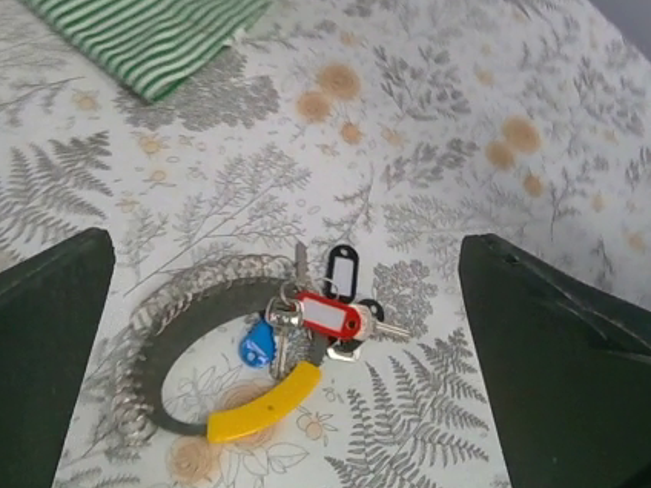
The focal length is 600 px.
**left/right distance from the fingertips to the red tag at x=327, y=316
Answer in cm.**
Right 2.4 cm.

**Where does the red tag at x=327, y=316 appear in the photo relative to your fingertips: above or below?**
Below.

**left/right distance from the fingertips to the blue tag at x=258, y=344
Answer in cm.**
Left 2.2 cm.

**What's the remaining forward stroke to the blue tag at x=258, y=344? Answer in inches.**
About 3.2 in.

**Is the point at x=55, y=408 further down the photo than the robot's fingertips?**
Yes.

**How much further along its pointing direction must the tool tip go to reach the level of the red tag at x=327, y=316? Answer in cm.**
About 10.0 cm.

